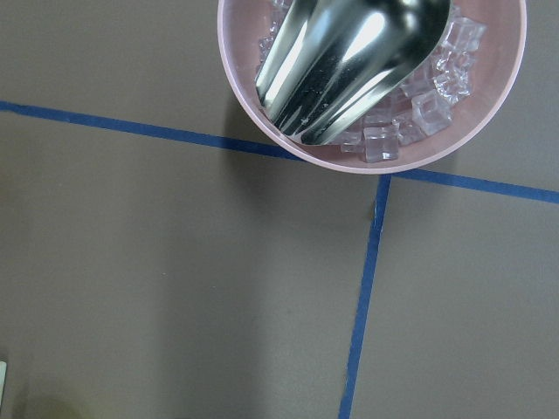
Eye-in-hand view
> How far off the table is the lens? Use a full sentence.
The camera is 36.2 cm above the table.
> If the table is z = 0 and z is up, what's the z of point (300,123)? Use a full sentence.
Point (300,123) is 5.5 cm above the table.
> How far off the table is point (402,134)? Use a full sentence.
Point (402,134) is 4.5 cm above the table.
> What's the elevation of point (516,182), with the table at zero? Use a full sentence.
Relative to the table, the height of point (516,182) is 0.0 cm.
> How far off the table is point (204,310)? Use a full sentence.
Point (204,310) is 0.0 cm above the table.
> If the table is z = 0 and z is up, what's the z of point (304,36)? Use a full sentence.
Measured up from the table, point (304,36) is at 7.2 cm.
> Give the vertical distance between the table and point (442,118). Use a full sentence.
Measured up from the table, point (442,118) is at 5.2 cm.
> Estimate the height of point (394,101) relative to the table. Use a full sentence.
Measured up from the table, point (394,101) is at 4.8 cm.
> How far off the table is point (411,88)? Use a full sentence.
Relative to the table, the height of point (411,88) is 4.9 cm.
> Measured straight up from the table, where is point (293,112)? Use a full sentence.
Point (293,112) is 5.9 cm above the table.
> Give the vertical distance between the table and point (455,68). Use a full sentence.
Point (455,68) is 5.0 cm above the table.
